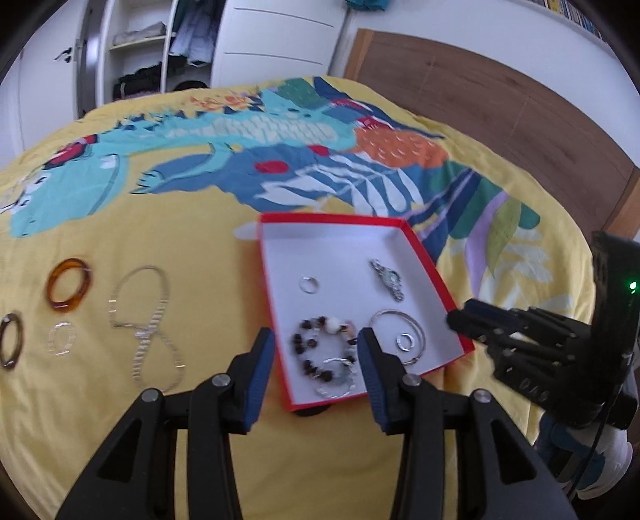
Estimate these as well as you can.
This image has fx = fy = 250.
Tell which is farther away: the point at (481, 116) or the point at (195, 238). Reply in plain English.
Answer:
Of the point at (481, 116) and the point at (195, 238), the more distant from the viewpoint is the point at (481, 116).
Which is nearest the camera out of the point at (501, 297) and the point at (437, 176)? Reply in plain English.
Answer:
Between the point at (437, 176) and the point at (501, 297), the nearer to the camera turns out to be the point at (501, 297).
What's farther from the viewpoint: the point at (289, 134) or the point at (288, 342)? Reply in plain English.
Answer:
Seen from the camera, of the point at (289, 134) and the point at (288, 342) the further one is the point at (289, 134).
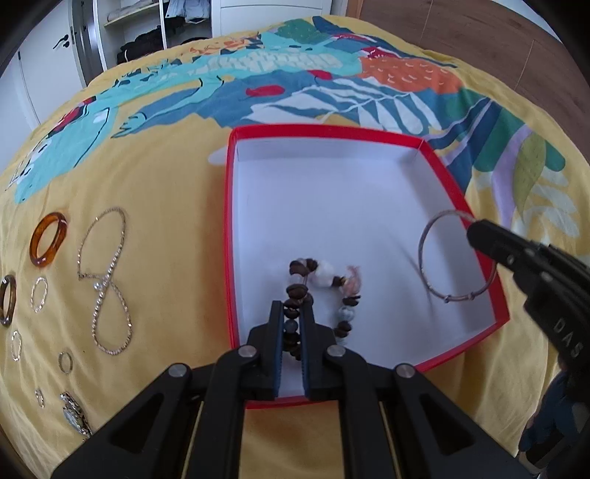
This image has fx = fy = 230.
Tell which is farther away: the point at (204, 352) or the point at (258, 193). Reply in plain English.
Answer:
Of the point at (204, 352) and the point at (258, 193), the more distant from the viewpoint is the point at (258, 193).
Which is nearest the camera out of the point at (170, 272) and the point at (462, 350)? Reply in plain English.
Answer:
Between the point at (462, 350) and the point at (170, 272), the nearer to the camera turns out to be the point at (462, 350).
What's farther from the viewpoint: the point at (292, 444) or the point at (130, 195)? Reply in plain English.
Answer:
Seen from the camera, of the point at (292, 444) and the point at (130, 195) the further one is the point at (130, 195).
